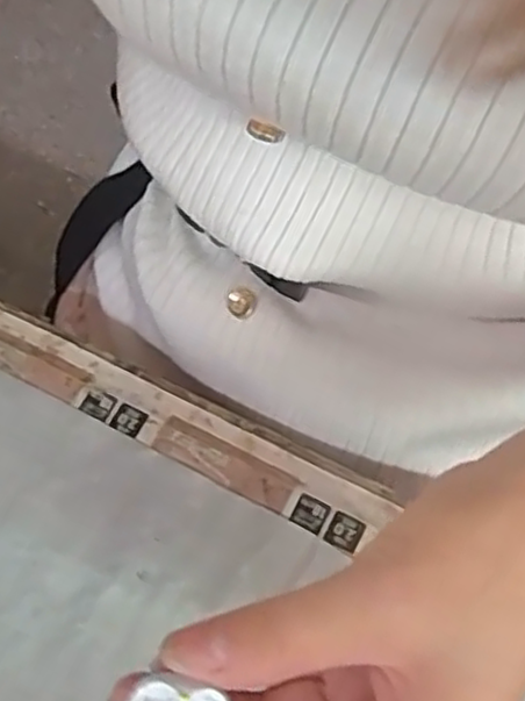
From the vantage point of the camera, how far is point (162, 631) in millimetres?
285

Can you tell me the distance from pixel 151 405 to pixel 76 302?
0.13 metres

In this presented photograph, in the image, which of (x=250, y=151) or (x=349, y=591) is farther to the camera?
(x=250, y=151)

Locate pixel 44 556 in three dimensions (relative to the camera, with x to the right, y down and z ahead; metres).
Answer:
(-0.082, 0.078, 0.296)

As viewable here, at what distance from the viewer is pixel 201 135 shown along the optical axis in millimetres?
305

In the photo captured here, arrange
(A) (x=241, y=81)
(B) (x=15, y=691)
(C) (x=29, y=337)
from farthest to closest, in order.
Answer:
(C) (x=29, y=337)
(B) (x=15, y=691)
(A) (x=241, y=81)

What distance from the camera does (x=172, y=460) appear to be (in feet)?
1.03

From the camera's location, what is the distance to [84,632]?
0.936 feet

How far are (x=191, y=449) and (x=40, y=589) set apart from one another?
0.08m

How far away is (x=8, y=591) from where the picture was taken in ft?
0.95

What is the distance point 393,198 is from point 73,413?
15.1 centimetres

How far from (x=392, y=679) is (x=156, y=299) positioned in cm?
21.2

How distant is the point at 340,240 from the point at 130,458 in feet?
0.39

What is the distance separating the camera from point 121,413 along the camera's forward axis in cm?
32.2

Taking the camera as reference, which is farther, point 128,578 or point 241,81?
point 128,578

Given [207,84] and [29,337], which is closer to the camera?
[207,84]

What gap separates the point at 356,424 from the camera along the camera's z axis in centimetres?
34.4

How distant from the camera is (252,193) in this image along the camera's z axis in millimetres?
296

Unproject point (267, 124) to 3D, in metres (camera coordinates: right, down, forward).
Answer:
(0.002, -0.072, 0.257)

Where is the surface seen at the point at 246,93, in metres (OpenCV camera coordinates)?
(-0.005, -0.078, 0.247)

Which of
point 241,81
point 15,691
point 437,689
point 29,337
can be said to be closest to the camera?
point 437,689

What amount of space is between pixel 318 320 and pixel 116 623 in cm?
14.5

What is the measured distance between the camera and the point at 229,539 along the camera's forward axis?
11.76 inches
